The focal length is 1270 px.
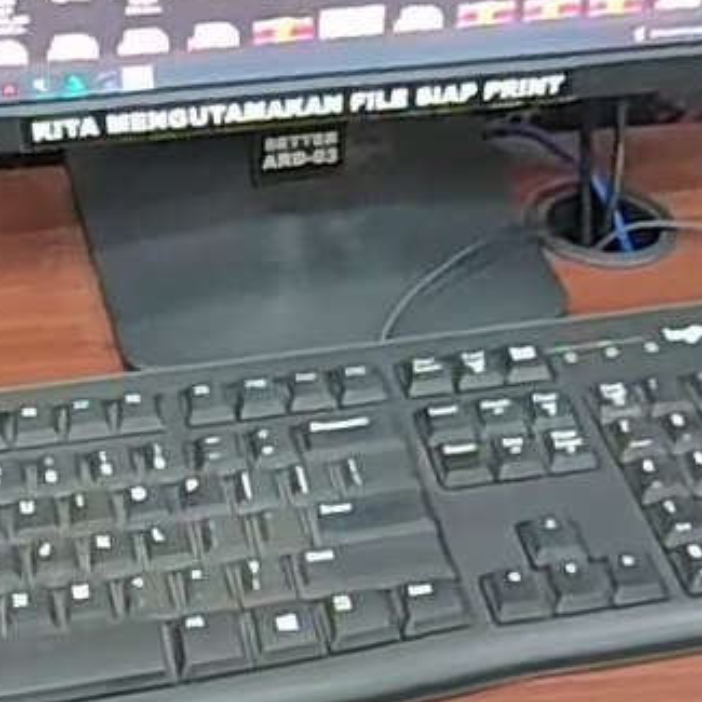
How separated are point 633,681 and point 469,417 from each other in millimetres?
111

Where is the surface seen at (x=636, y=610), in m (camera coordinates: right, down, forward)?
(0.089, 0.082, 0.412)

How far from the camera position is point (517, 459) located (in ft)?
1.485

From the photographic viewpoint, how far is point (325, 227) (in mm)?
559

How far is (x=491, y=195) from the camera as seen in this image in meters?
0.598

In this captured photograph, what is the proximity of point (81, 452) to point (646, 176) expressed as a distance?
1.253 feet

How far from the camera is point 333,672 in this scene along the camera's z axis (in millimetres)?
387

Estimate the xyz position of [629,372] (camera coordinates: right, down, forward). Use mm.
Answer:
(103, 9, 491)

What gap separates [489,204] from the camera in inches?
23.37

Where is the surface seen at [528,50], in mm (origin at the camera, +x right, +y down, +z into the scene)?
(69, -118, 523)

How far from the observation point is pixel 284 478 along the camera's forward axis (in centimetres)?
43.8

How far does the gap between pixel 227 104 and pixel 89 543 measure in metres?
0.188

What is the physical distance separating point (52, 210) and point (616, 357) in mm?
261

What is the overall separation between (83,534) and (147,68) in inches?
7.22

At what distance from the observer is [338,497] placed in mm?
432

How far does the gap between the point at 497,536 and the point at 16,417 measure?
17.5 centimetres

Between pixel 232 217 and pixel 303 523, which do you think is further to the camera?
pixel 232 217

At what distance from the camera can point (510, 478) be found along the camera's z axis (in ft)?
1.465

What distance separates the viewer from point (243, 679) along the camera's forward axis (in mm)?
382
